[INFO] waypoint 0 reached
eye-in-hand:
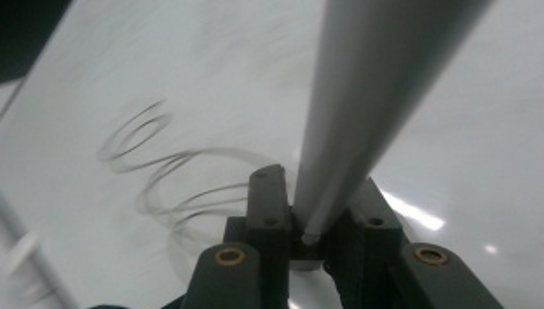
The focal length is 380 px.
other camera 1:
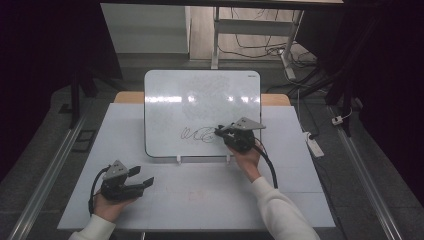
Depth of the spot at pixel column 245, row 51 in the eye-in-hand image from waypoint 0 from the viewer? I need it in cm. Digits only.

16.7

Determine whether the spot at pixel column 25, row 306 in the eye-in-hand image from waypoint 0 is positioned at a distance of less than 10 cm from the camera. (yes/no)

No.

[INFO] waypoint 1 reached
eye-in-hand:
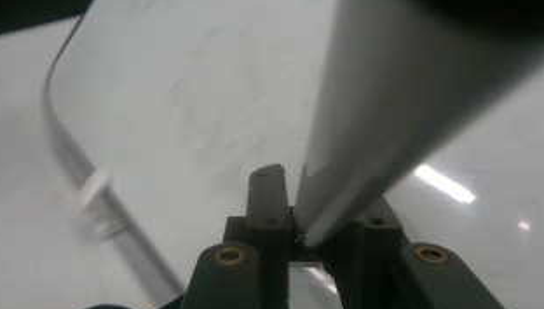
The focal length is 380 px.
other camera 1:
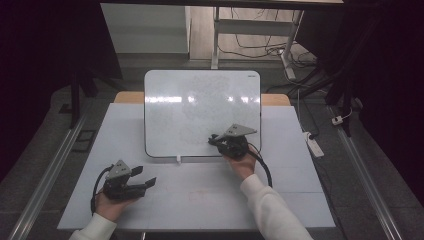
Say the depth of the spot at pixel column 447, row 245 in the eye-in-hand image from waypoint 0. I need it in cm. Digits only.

10.2

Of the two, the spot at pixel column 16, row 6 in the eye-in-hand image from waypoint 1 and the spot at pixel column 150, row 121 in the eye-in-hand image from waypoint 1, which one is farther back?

spot at pixel column 16, row 6 in the eye-in-hand image from waypoint 1

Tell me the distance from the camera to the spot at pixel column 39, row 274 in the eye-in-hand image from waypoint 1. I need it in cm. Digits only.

18.5

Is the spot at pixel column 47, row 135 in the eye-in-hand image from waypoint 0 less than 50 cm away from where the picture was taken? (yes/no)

Yes.

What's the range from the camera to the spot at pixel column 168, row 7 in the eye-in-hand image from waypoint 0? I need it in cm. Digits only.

20.8

